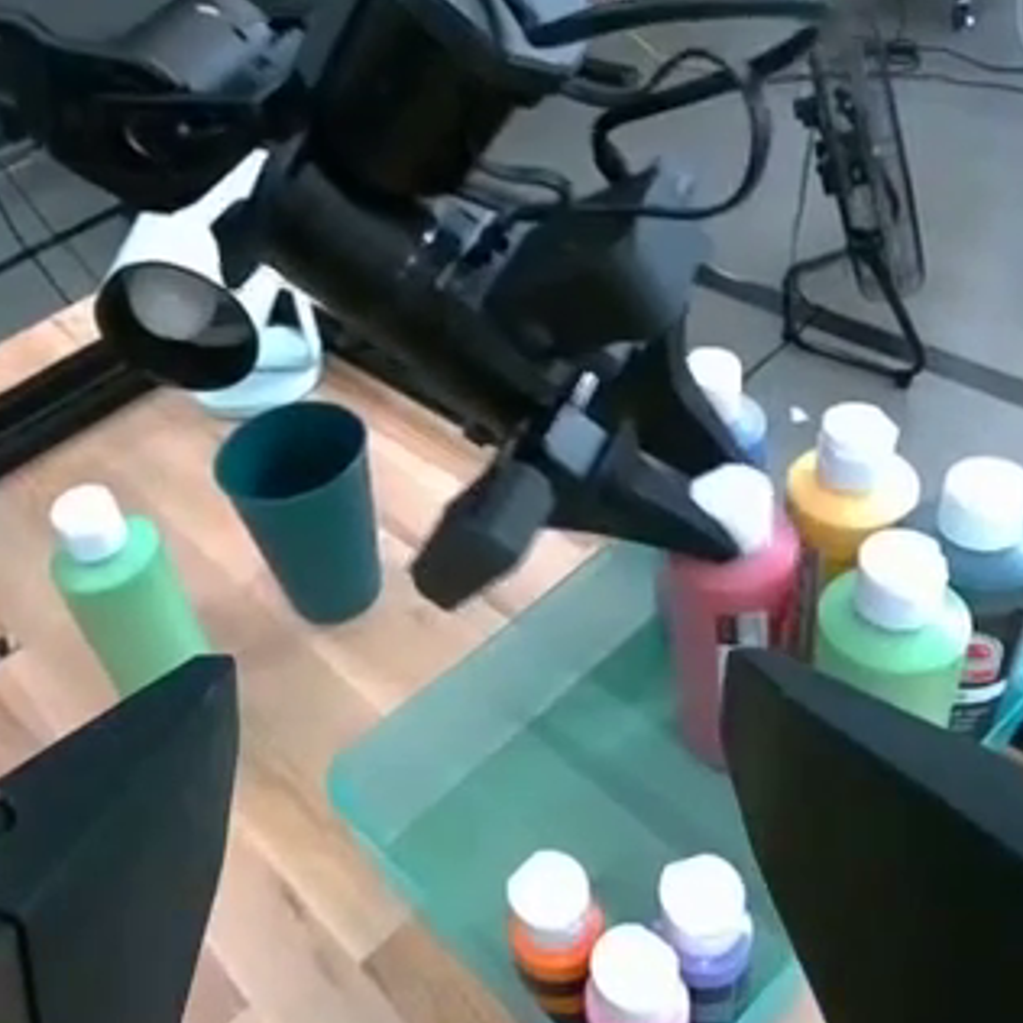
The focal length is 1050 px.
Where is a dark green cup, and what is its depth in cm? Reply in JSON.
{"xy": [289, 464], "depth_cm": 58.6}
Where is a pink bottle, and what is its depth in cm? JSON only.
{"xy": [726, 600], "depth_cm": 39.9}
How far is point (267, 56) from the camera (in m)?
0.33
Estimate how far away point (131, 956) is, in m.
0.07
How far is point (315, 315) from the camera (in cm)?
79.0
